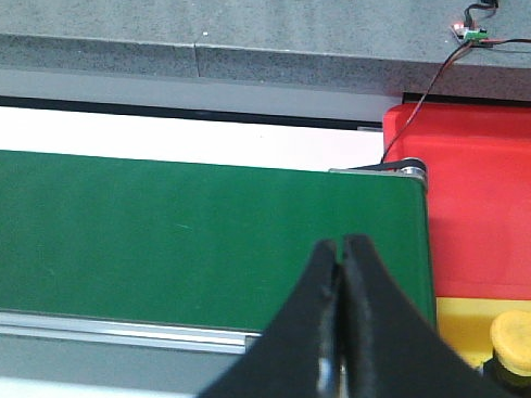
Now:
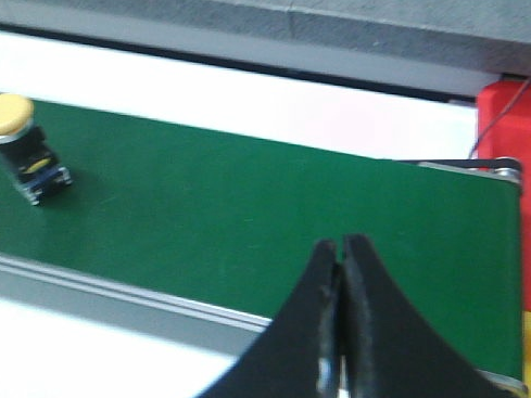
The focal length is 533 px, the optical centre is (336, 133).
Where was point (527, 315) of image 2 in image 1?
[438, 300]
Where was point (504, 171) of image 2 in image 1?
[409, 170]
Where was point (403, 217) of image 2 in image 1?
[313, 218]
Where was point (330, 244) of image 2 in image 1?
on the gripper
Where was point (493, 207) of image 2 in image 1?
[400, 202]
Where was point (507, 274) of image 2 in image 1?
[416, 259]
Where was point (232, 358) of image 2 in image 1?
[141, 390]
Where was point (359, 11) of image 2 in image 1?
[264, 43]
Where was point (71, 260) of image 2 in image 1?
out of view
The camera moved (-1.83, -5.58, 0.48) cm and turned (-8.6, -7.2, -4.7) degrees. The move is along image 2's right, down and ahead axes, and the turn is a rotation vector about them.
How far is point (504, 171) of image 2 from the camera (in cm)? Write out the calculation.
In image 1: (409, 170)
Lens distortion: small
Corrected for the turn = (409, 170) rotated by (8.6, 7.2, 4.7) degrees = (479, 99)
Parallax in y = 99 - 171 = -72 px
Pixels from centre = 99 - 133 = -34 px
Depth = (focal length * move down - pixels from centre * move ahead) / parallax = (533 * (-5.58) - (-34) * 0.48) / (-72) = (-2974.14 - (-16.32)) / (-72) = -2957.82 / (-72) = 41.1 cm
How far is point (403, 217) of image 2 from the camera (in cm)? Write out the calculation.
In image 1: (313, 218)
Lens distortion: small
Corrected for the turn = (313, 218) rotated by (8.6, 7.2, 4.7) degrees = (376, 138)
Parallax in y = 138 - 217 = -79 px
Pixels from centre = 138 - 133 = 5 px
Depth = (focal length * move down - pixels from centre * move ahead) / parallax = (533 * (-5.58) - 5 * 0.48) / (-79) = (-2974.14 - 2.4) / (-79) = -2976.54 / (-79) = 37.7 cm
